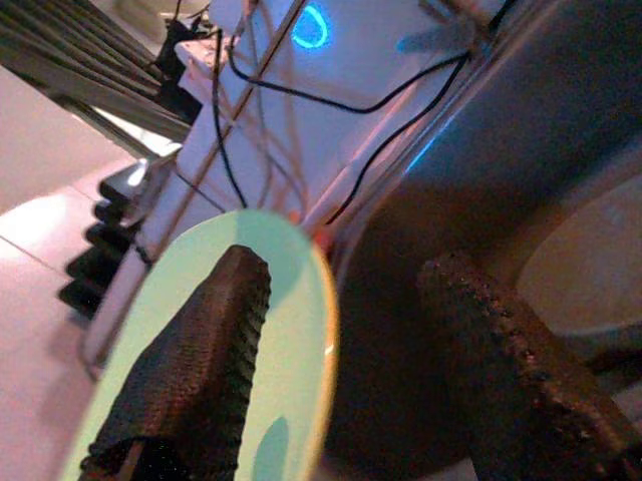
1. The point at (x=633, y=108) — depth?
346 millimetres
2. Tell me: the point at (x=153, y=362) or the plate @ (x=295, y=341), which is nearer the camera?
The point at (x=153, y=362)
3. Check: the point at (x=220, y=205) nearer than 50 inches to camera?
Yep
